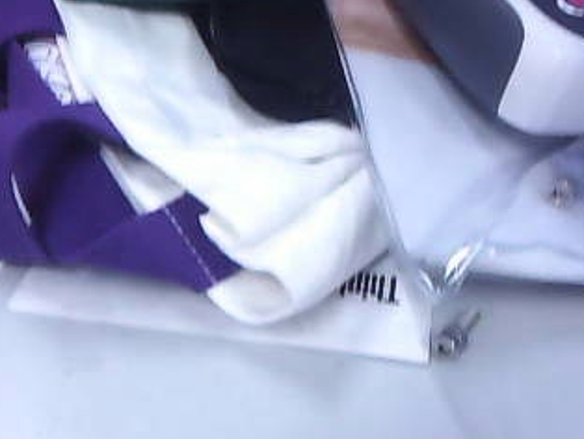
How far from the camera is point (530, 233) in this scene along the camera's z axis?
0.901ft

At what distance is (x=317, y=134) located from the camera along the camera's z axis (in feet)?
1.024

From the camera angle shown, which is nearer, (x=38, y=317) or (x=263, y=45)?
(x=38, y=317)

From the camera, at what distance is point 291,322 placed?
29.1 centimetres

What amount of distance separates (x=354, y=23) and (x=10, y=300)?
174mm

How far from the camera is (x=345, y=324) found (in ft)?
0.953

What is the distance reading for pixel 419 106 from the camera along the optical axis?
31.7 cm

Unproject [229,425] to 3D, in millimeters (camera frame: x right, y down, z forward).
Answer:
(-19, 63, 261)

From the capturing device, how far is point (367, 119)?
0.302 metres

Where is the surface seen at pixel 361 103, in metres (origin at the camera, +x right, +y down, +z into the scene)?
(0.026, -0.043, 0.309)

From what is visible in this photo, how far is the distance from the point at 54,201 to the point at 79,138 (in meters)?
0.024

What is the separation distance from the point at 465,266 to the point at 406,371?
4.5 cm

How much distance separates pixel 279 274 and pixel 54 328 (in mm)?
86

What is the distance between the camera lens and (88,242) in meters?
0.284

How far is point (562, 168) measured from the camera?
30.4 centimetres

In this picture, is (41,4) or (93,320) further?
(41,4)

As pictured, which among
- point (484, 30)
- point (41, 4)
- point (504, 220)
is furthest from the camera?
point (41, 4)

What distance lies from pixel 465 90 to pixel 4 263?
0.606ft

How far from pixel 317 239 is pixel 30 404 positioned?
10.4cm

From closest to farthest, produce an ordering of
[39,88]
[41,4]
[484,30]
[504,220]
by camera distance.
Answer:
[504,220] → [484,30] → [39,88] → [41,4]

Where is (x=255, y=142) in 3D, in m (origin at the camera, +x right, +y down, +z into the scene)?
(-0.013, -0.028, 0.305)

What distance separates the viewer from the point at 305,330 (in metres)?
0.289

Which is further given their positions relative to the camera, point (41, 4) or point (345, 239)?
point (41, 4)
